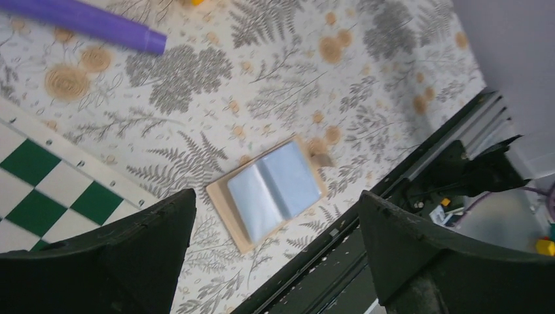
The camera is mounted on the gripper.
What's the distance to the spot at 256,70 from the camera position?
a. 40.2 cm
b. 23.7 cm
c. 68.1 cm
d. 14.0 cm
a

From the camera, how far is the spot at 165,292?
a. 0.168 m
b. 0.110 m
b

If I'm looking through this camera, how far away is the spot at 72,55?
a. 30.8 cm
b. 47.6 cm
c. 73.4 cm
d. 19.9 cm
a

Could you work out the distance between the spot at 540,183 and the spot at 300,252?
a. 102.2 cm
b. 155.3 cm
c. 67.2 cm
c

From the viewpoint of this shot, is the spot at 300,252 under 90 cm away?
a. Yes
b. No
a

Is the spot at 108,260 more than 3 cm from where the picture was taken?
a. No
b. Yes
b

